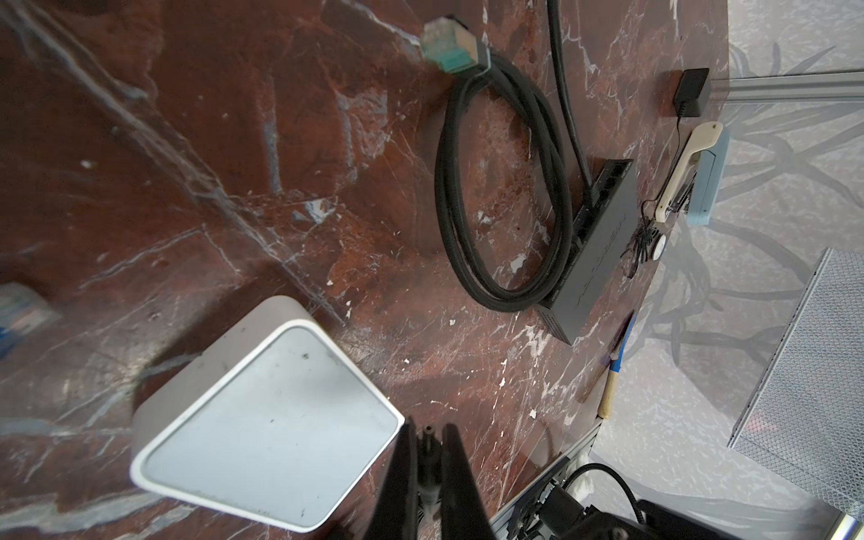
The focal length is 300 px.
**in gripper frame, up/down to the plug seen at (426, 432) (millimetres)?**
3 up

**Work out how far the plug seen at (426, 432) is from the camera's viewpoint. Report lengths in millimetres. Just the number.**
94

